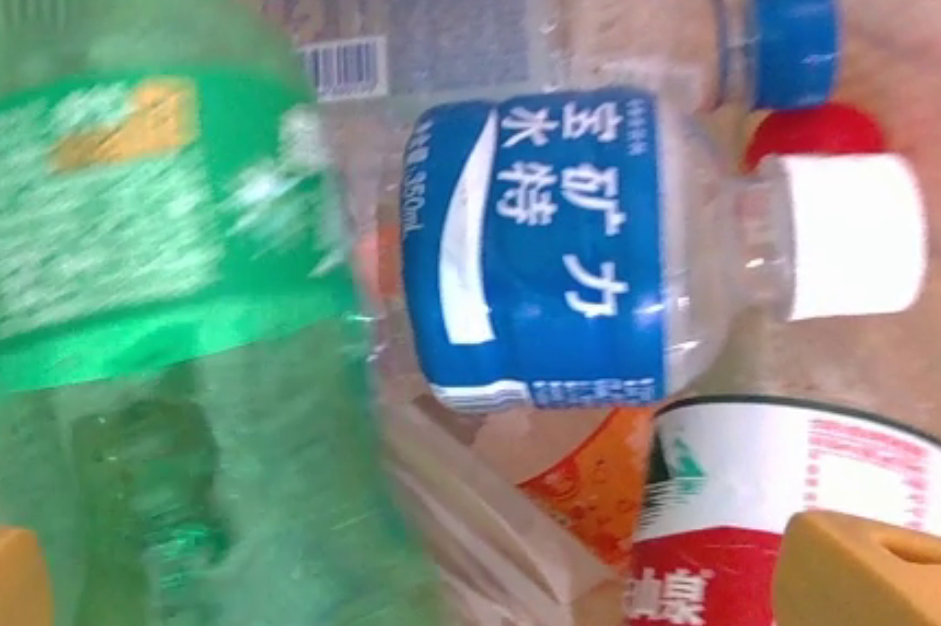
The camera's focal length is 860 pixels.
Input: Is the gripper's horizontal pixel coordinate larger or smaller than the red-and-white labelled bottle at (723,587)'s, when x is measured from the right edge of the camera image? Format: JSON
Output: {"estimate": "larger"}
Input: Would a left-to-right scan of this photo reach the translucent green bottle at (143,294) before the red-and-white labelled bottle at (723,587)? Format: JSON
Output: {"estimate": "yes"}
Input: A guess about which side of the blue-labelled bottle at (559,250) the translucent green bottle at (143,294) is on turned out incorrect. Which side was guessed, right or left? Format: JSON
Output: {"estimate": "right"}
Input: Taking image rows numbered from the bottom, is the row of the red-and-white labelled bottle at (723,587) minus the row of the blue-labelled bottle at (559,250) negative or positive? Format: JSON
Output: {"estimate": "negative"}
